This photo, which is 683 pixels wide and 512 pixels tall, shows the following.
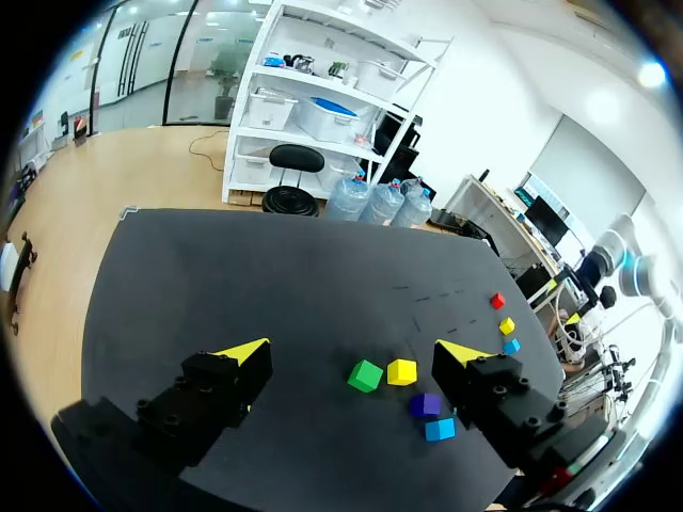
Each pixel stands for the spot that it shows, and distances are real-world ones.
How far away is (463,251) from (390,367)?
1.736ft

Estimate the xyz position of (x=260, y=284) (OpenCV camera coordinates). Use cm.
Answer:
(-13.3, 3.4, 31.0)

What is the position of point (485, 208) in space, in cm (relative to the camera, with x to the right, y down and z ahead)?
(203.5, -80.1, 293.5)

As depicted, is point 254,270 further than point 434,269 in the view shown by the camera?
No

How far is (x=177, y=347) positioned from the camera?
0.195m

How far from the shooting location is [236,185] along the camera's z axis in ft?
4.468

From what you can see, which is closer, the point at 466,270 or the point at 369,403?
the point at 369,403

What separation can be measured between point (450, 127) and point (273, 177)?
6.506 ft

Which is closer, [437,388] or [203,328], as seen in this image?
[203,328]

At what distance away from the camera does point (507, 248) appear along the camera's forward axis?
2684mm

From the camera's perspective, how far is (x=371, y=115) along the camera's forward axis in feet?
5.679

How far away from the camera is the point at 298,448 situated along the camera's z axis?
0.592 ft

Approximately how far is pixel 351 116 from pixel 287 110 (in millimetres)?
408

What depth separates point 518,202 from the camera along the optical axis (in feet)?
8.553

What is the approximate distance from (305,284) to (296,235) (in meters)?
0.110

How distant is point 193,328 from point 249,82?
132.8 centimetres

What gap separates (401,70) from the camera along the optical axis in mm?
1371

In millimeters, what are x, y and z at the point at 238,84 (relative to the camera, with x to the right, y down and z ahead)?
(-1546, -2408, 2062)

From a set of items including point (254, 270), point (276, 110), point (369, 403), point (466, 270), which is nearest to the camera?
point (369, 403)

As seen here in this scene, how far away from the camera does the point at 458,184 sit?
2.670 metres

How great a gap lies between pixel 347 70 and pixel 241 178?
1049 millimetres

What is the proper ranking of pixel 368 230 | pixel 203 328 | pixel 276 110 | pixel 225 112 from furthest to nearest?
pixel 225 112, pixel 276 110, pixel 368 230, pixel 203 328

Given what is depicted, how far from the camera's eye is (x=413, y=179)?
213.8 cm
